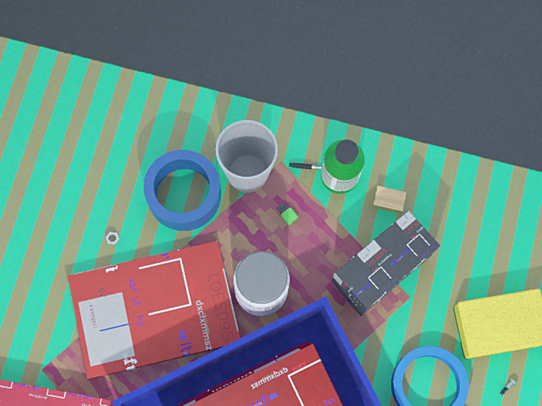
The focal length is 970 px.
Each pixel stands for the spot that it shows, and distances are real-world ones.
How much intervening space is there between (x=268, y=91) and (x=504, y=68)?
1.847ft

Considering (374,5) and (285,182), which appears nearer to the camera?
(285,182)

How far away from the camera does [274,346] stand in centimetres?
129.6

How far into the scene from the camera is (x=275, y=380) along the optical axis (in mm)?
1200

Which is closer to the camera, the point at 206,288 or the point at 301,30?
the point at 206,288

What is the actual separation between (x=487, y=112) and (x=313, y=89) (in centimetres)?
41.1

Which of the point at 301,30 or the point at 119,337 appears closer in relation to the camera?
the point at 119,337

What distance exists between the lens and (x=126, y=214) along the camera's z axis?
134.3cm

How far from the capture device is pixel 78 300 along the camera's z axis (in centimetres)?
129.7

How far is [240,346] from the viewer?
1.235 metres

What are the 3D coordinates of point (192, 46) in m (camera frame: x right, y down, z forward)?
(-0.187, -0.372, 2.300)

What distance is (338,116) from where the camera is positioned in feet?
7.418

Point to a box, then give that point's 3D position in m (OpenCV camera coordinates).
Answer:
(384,263), at (0.148, 0.079, 1.255)

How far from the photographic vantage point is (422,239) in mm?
1263

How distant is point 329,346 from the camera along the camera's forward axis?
129.7 centimetres

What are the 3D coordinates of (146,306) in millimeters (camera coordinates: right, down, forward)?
(-168, 139, 1296)

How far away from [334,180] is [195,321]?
26.6 centimetres

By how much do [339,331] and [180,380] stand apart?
0.223 metres
